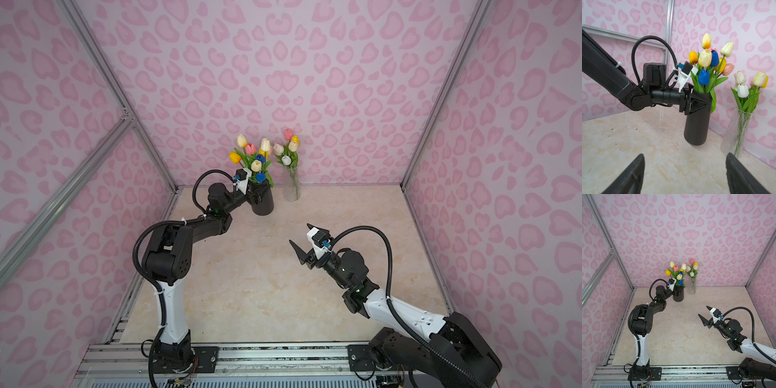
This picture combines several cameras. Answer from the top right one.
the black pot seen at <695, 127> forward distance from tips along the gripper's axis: 9.9 inches.
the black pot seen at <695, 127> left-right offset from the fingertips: 1.8 inches to the right.
